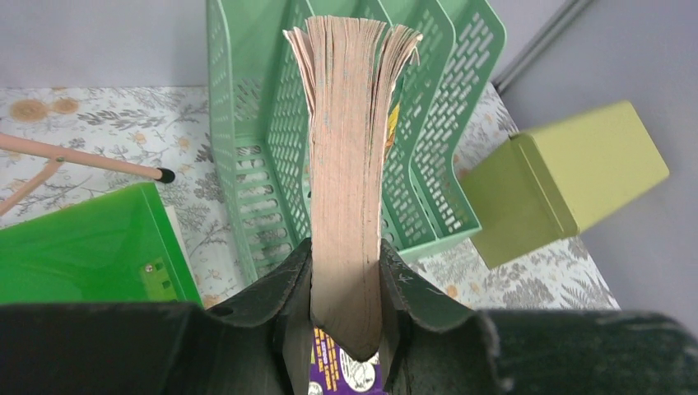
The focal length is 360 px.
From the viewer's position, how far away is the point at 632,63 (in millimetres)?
602

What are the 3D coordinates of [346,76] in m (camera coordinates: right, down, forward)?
(-0.001, -0.043, 0.120)

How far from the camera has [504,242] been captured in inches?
21.67

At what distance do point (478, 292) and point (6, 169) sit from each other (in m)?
0.67

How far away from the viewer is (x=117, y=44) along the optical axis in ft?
1.53

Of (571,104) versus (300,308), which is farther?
(571,104)

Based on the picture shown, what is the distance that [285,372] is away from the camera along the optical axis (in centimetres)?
6.8

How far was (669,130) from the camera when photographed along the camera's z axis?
57.3 centimetres

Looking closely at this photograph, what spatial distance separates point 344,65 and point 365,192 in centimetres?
4.4

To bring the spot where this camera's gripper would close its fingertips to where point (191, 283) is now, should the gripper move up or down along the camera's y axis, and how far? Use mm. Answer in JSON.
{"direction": "down", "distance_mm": 78}

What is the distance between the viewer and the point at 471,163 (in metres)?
0.69

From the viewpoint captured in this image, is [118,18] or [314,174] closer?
[314,174]

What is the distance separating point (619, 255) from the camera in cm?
66.9

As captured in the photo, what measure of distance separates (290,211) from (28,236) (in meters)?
0.30

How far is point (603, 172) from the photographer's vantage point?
497mm

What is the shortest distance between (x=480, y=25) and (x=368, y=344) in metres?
0.45

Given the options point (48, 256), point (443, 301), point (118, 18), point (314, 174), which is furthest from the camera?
point (118, 18)

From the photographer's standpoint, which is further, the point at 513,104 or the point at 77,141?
the point at 513,104

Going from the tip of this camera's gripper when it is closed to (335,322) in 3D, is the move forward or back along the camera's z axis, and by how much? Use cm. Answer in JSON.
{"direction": "back", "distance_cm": 3.1}

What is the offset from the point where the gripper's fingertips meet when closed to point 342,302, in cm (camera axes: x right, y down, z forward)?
(0.0, 1.5, -3.1)

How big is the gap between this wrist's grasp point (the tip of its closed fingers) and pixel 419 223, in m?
0.38

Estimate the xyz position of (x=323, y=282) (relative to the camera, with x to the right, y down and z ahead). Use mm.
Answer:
(-9, 27, 118)

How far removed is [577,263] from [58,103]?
2.922ft

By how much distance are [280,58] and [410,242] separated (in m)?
0.32

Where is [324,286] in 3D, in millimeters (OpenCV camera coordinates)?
(-9, 29, 118)

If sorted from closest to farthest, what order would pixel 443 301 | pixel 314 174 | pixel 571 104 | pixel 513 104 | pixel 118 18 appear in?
1. pixel 443 301
2. pixel 314 174
3. pixel 118 18
4. pixel 571 104
5. pixel 513 104

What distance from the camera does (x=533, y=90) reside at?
77.4 centimetres
